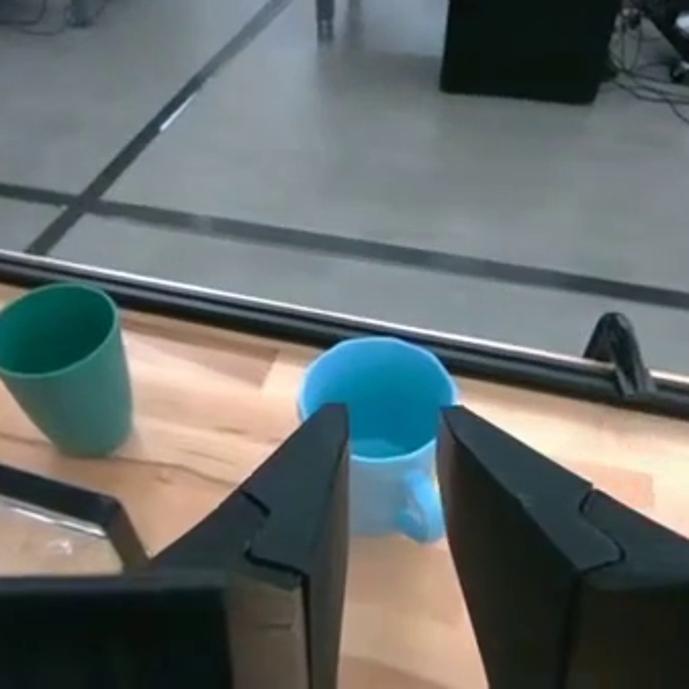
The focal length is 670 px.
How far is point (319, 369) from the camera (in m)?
0.389
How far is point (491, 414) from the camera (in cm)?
47.8
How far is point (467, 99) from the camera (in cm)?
257.5
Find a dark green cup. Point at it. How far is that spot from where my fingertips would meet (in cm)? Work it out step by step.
Where the fingertips would meet: at (411, 430), depth: about 10.9 cm
Dark green cup: at (52, 342), depth: about 44.1 cm
Forward = object depth - fingertip depth = 44.1 - 10.9 = 33.2 cm
Right of the fingertips: about -20.5 cm
Down from the fingertips: about -0.1 cm
Total distance = sqrt(forward^2 + right^2 + down^2) = sqrt(33.2^2 + (-20.5)^2 + (-0.1)^2) = 39.0 cm
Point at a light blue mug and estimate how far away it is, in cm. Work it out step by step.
Position in the image: (379, 375)
Opposite edges: (365, 533), (383, 338)
Size in the image = sqrt((383 - 365)^2 + (533 - 338)^2) = 196 px
Actual size: about 11.7 cm
Depth = focal length * actual size / size in the image = 670 * 11.7 / 196 = 40.0 cm
